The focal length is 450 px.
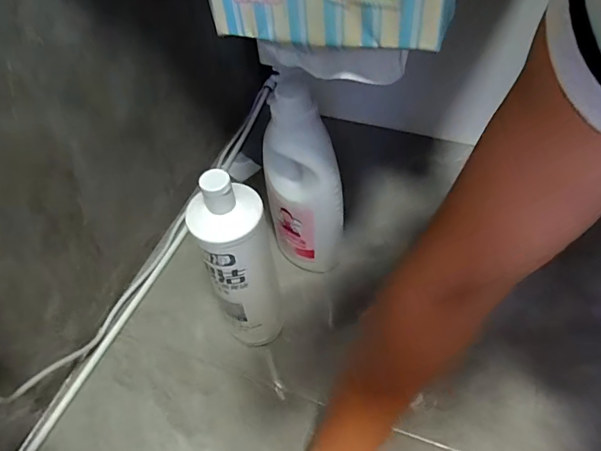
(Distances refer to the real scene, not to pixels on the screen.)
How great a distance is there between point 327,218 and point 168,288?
0.842ft

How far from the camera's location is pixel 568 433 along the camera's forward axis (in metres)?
0.492

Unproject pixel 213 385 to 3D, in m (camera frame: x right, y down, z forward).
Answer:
(-0.107, 0.197, 0.555)

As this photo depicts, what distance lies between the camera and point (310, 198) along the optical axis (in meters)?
0.517

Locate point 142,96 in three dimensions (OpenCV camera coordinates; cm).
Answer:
(-22.6, -18.5, 64.7)

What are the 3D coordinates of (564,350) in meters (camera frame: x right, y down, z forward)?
(0.332, 0.157, 0.567)

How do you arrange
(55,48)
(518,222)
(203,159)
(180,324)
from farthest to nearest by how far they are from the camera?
(203,159), (180,324), (55,48), (518,222)

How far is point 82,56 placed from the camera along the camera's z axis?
49.2cm

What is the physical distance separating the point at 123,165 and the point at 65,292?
179 mm

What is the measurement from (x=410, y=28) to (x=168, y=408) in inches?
19.15

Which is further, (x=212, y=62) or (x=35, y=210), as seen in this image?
(x=212, y=62)

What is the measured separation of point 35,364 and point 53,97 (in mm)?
298

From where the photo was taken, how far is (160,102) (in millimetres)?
709

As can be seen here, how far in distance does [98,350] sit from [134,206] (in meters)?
0.201

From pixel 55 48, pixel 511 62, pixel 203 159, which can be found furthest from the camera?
pixel 203 159

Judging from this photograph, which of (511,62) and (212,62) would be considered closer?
(511,62)

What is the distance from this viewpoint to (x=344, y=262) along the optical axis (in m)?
0.646

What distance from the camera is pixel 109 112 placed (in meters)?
0.566

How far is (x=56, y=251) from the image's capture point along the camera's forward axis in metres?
0.529

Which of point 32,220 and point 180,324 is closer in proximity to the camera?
point 32,220

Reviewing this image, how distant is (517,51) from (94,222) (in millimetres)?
635

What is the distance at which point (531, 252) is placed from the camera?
295mm

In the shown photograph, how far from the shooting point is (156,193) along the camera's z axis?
0.690 m
